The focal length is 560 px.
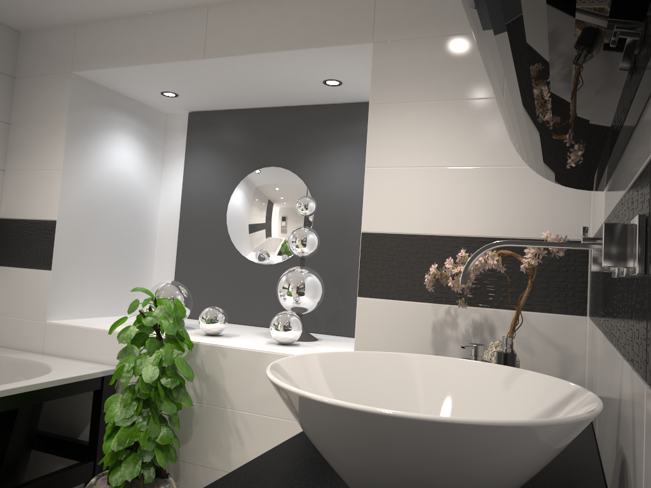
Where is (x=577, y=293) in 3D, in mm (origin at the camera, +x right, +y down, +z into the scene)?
(931, 250, 2081)

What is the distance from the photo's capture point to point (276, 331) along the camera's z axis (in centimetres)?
273

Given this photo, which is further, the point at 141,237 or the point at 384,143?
the point at 141,237

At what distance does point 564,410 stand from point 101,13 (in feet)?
9.88

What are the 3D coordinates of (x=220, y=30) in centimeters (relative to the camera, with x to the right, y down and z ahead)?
(-53, -98, 281)

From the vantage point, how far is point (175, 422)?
2.49 meters

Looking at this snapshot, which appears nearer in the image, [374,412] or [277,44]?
[374,412]

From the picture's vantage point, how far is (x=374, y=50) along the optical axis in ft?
8.15

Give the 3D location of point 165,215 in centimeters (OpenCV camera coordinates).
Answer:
(-110, -7, 388)

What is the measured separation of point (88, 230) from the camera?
3.33 m

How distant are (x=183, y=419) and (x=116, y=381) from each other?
420 millimetres

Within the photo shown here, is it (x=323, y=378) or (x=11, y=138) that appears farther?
(x=11, y=138)

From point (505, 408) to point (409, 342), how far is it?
3.99 feet

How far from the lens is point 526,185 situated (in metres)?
2.18

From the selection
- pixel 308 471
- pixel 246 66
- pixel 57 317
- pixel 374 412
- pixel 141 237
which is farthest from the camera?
pixel 141 237

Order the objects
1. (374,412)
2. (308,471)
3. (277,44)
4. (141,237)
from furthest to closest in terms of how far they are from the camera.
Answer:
(141,237) → (277,44) → (308,471) → (374,412)

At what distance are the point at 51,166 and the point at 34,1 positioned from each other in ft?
2.86

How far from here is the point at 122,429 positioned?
7.61ft

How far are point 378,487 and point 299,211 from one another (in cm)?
230

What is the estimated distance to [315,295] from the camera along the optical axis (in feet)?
9.77

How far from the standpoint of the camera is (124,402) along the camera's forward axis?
93.0 inches

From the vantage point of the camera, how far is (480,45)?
2.72 feet

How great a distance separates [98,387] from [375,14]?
85.9 inches
